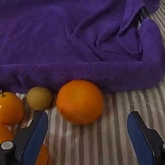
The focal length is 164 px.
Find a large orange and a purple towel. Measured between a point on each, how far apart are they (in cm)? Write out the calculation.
Large orange: pixel (80, 101), depth ≈ 12.9 cm
Purple towel: pixel (55, 40), depth ≈ 21.8 cm
Gap across the image ≈ 7.6 cm
Depth gap = 21.8 − 12.9 = 8.9 cm
Total distance = √(gap across the image² + depth gap²) = √(7.6² + 8.9²) = 11.7 cm
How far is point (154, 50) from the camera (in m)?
0.149
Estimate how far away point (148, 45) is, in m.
0.159
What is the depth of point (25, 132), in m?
0.084
